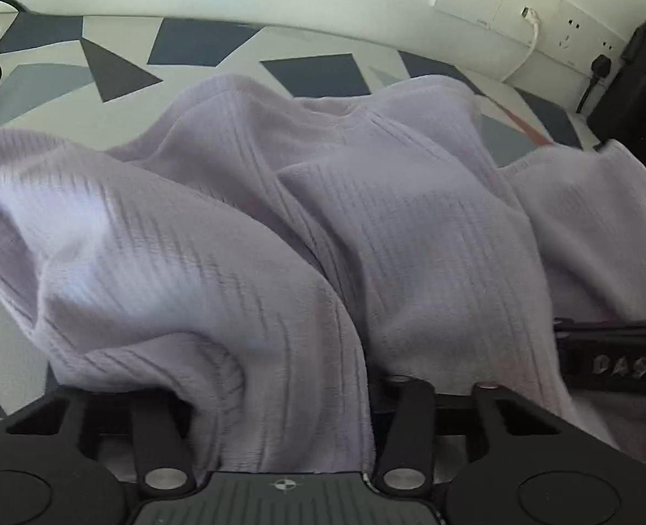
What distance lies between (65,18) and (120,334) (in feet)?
1.451

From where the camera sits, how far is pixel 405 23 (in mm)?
417

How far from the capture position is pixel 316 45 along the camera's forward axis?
1.277 ft

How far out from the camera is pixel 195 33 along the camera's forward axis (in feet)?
1.159

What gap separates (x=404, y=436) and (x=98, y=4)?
489mm

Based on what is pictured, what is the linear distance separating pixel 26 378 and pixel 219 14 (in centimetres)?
40.6

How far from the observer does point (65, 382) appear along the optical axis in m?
0.085

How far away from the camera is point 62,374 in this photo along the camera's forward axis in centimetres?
8.5

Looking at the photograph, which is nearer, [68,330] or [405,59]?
[68,330]

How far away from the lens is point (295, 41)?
384 mm

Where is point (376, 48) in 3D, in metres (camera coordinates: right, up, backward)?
(0.066, 0.246, -0.424)

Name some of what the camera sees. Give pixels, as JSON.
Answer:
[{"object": "lilac garment", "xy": [282, 240]}]

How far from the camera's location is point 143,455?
6.4cm

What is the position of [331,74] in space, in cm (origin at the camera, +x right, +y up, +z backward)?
(1.1, 17.7, -35.8)

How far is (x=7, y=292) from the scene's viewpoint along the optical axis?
0.090 metres

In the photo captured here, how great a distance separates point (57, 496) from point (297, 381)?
63 millimetres

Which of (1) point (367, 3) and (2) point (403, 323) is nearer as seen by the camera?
(2) point (403, 323)

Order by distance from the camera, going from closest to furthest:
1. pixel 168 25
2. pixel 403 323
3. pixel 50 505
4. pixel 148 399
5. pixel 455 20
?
pixel 50 505 → pixel 148 399 → pixel 403 323 → pixel 168 25 → pixel 455 20
